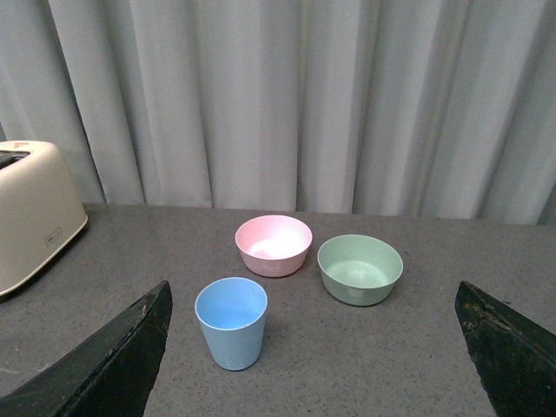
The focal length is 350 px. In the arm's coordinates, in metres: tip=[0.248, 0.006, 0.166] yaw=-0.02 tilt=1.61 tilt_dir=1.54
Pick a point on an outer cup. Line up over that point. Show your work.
Outer cup: pixel (230, 306)
Going straight down, the gripper lands: below the picture
Gap right in the picture ≈ -0.071 m
Gap up in the picture ≈ 0.235 m
Picture right, in the arm's axes = (cos(yaw), sin(yaw)) = (cos(-0.02), sin(-0.02)) = (1.000, -0.020)
Picture up, in the arm's axes = (-sin(yaw), cos(yaw)) = (0.020, 1.000)
Move = gap right × picture right + gap up × picture up = -0.071 × (1.000, -0.020) + 0.235 × (0.020, 1.000) = (-0.066, 0.236) m
New position = tip + move = (0.248, 0.006) + (-0.066, 0.236) = (0.182, 0.242) m
Distance to move = √((-0.066)² + 0.236²) = 0.245 m
Lined up already (within 0.02 m)? 0.245 ≥ 0.02, so no
